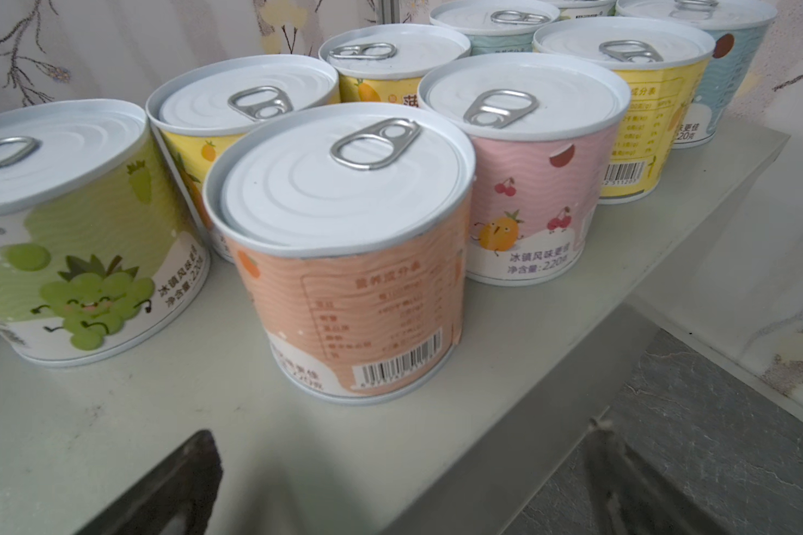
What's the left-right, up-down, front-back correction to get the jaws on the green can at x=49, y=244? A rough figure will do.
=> left 4 inches / up 2 inches / forward 1 inch
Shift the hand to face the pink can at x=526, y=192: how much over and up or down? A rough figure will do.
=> right 2 inches / up 2 inches
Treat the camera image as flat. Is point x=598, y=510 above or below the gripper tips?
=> below
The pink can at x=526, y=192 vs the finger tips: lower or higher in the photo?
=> higher
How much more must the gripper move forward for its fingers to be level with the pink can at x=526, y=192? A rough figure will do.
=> approximately 2 inches
